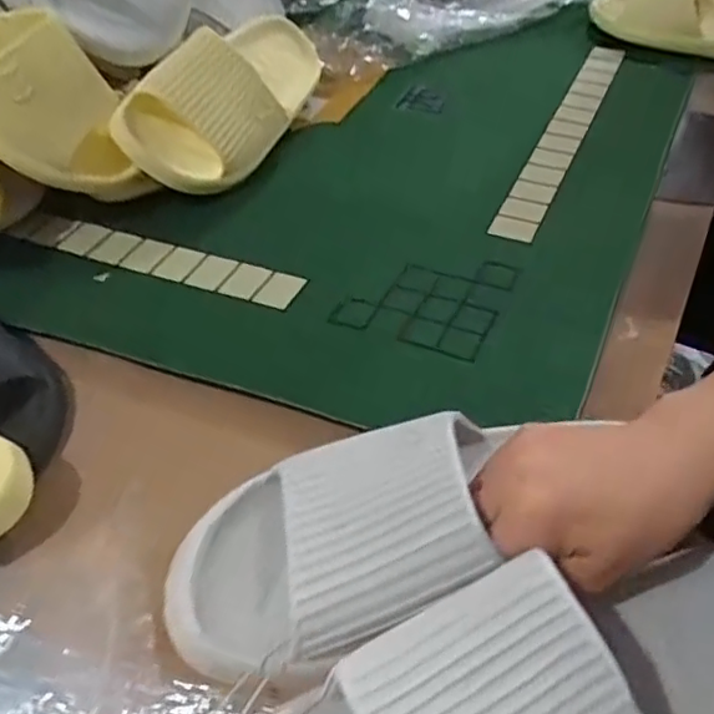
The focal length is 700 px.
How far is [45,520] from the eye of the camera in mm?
451

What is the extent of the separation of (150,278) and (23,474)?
197 millimetres

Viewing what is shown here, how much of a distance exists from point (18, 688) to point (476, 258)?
42.4cm

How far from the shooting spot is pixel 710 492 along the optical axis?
27.0cm

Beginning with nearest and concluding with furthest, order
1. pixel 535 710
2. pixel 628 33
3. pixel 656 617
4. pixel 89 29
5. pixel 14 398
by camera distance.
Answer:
pixel 535 710
pixel 656 617
pixel 14 398
pixel 89 29
pixel 628 33

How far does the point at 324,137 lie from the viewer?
77.4 cm

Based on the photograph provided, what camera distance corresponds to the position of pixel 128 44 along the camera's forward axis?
0.67 metres

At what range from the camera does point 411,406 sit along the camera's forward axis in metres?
0.53

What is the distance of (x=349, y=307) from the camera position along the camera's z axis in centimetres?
54.5

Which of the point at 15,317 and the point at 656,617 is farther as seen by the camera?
the point at 15,317

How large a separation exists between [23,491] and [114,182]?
292 mm

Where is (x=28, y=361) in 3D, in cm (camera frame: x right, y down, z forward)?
(-22.3, 0.7, 53.3)

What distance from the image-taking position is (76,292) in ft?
1.98

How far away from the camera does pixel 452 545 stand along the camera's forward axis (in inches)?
10.72

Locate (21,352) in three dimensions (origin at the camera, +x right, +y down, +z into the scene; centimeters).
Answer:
(-22.9, 0.0, 53.9)

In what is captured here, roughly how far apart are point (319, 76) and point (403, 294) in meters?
0.37

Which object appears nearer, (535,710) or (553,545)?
(535,710)

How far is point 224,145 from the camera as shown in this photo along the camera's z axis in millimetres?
659

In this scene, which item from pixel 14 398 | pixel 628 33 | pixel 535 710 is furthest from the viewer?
pixel 628 33

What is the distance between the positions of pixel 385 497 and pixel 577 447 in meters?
0.08

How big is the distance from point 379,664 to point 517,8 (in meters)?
0.91

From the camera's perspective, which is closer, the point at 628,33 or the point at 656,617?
the point at 656,617

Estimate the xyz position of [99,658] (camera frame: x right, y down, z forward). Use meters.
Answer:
(-0.132, 0.161, 0.384)
